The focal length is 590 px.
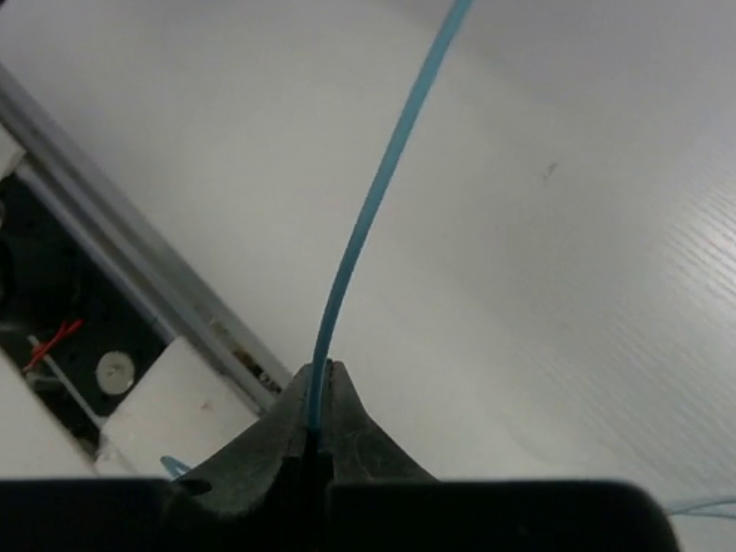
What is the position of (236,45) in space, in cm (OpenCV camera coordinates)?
(-8.9, -15.5, 39.7)

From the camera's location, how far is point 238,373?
36.4 centimetres

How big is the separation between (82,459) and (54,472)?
0.026m

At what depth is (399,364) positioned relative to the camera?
33.3 cm

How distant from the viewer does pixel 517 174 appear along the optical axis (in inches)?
12.93

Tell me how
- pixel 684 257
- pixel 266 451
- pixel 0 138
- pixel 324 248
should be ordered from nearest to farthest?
pixel 266 451
pixel 684 257
pixel 324 248
pixel 0 138

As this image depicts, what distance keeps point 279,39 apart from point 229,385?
0.227m

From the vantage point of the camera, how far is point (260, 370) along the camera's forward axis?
1.178 ft

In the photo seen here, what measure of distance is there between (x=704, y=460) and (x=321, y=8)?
338 mm

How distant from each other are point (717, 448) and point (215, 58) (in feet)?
1.231

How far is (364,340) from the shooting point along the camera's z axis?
1.121 ft

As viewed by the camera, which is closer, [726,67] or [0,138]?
[726,67]

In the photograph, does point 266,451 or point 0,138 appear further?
point 0,138

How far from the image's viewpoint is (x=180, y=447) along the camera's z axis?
0.367m

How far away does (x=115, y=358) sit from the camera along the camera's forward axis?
38.5 cm

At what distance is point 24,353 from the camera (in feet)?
1.371

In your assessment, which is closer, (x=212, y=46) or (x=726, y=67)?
(x=726, y=67)

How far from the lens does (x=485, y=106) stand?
0.339 meters

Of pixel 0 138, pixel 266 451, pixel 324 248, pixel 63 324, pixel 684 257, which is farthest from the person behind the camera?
pixel 0 138

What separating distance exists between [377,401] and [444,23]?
0.223 m

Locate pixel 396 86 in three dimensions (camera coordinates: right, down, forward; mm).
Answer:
(17, -113, 358)

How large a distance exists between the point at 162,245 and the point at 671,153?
31.0cm

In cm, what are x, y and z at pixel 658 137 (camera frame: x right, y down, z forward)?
(14.9, -7.1, 30.9)
